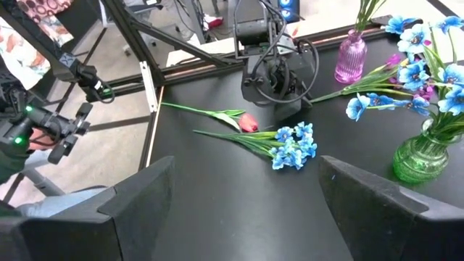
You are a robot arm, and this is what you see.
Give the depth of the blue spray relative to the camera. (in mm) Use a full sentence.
The range from the camera to the blue spray is 506 millimeters.
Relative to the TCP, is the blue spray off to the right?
Yep.
